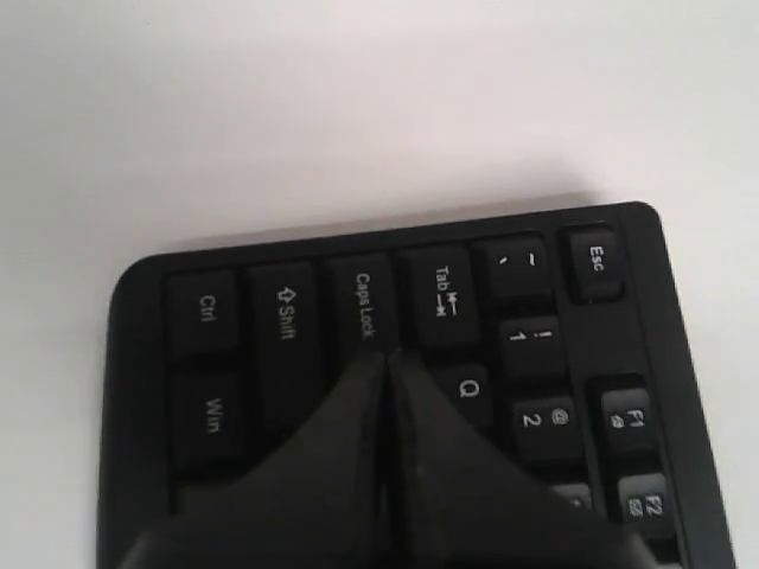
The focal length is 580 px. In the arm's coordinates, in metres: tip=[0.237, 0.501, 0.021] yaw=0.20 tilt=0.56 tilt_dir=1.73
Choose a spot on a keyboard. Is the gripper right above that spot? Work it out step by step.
Keyboard: at (534, 345)
Where the gripper would land: (377, 416)
Error right in the picture ≈ 0.036 m
Error up in the picture ≈ 0.017 m
Picture right, in the arm's axes = (cos(yaw), sin(yaw)) = (cos(0.20), sin(0.20)) = (0.980, 0.199)
Picture up, in the arm's axes = (-sin(yaw), cos(yaw)) = (-0.199, 0.980)
Move = error right × picture right + error up × picture up = 0.036 × (0.980, 0.199) + 0.017 × (-0.199, 0.980) = (0.032, 0.024) m
New position = tip + move = (0.237, 0.501) + (0.032, 0.024) = (0.269, 0.525) m
Length of the move = √(0.032² + 0.024²) = 0.040 m
Lined up (within 0.02 m)? 0.040 ≥ 0.02, so no
